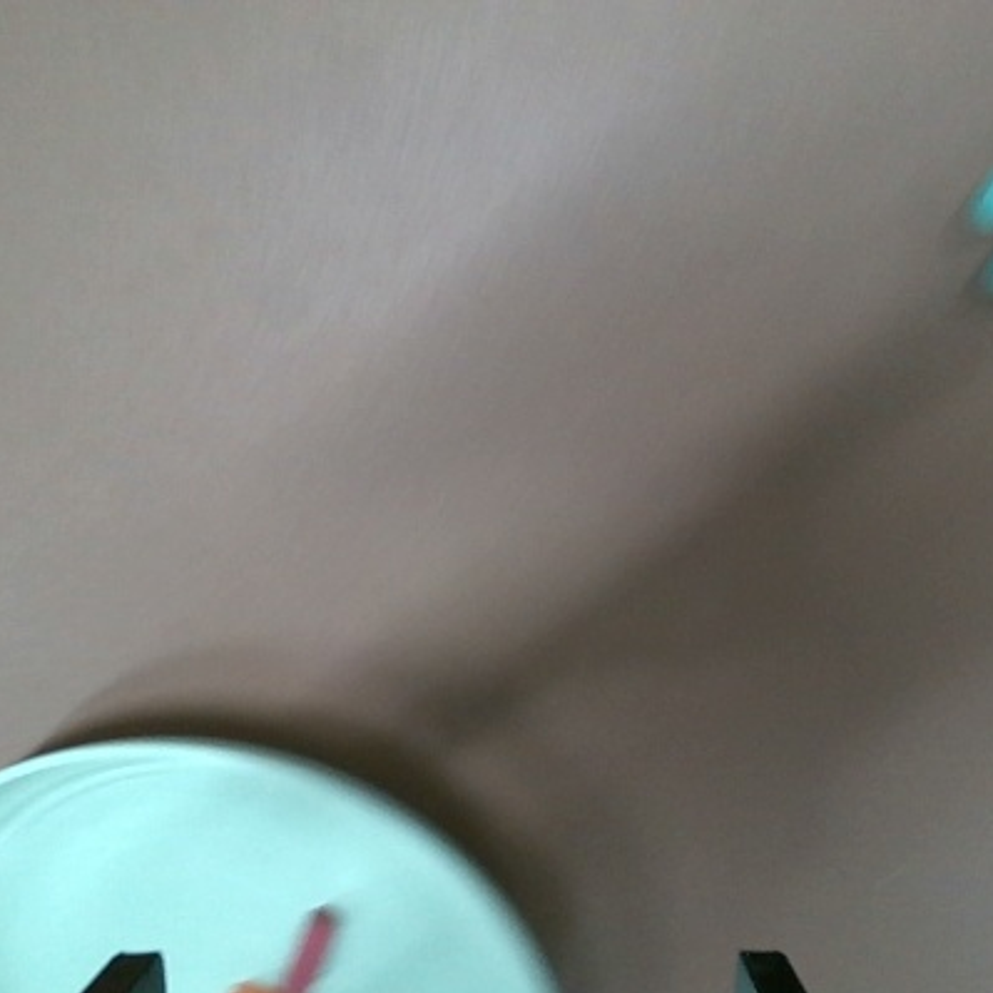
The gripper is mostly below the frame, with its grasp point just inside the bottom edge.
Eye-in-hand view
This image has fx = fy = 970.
The distance from the fingertips to the green plate located at (13,872) is 6.5 in.
